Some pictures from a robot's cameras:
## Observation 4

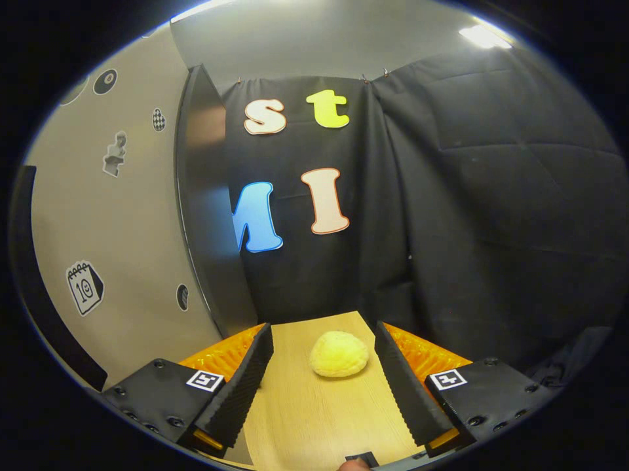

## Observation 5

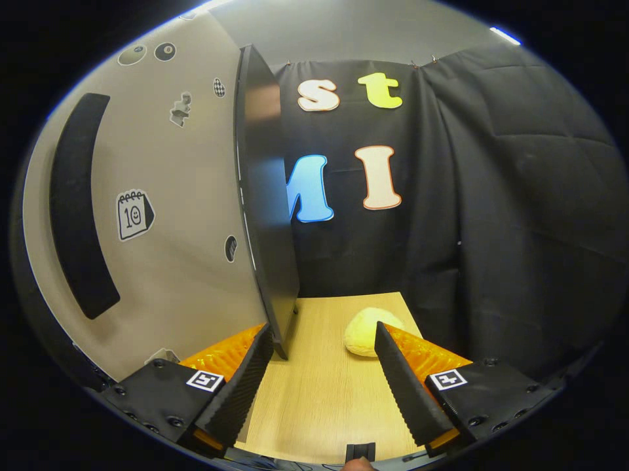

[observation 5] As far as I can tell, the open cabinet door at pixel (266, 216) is 0.450 m from the camera.
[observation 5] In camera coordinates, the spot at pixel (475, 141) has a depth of 0.556 m.
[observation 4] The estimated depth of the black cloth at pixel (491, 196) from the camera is 0.501 m.
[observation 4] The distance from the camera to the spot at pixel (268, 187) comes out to 0.808 m.
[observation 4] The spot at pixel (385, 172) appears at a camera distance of 0.845 m.
